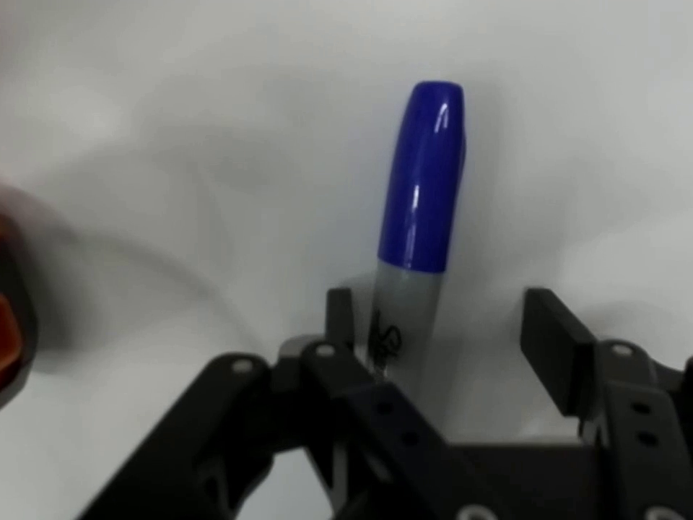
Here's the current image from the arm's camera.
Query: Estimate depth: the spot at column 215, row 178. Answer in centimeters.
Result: 15.1 centimeters, roughly.
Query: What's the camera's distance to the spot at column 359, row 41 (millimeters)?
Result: Depth: 144 millimeters.
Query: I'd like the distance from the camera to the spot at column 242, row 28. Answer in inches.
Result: Somewhere near 5.6 inches.
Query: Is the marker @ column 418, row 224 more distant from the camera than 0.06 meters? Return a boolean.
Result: true
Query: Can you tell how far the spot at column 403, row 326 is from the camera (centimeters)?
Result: Roughly 14.3 centimeters from the viewpoint.
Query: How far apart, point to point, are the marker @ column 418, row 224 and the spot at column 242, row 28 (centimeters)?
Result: Estimated: 7.1 centimeters.
